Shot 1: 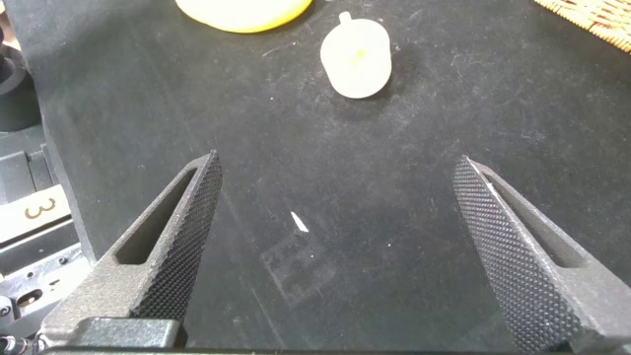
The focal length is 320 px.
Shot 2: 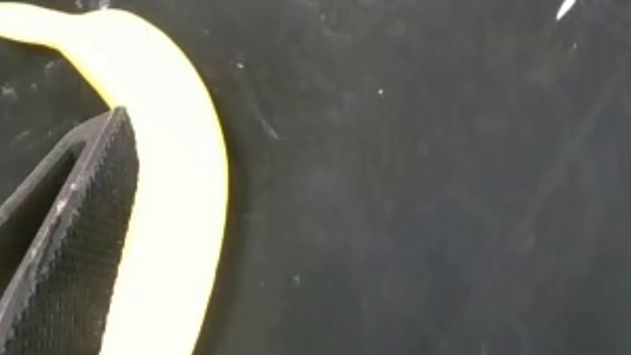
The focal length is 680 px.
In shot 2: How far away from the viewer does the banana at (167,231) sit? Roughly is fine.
Roughly 24 centimetres
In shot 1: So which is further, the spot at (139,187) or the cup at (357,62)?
The spot at (139,187)
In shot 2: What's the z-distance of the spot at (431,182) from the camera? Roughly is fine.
Roughly 30 centimetres
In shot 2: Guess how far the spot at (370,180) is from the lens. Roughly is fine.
Roughly 29 centimetres
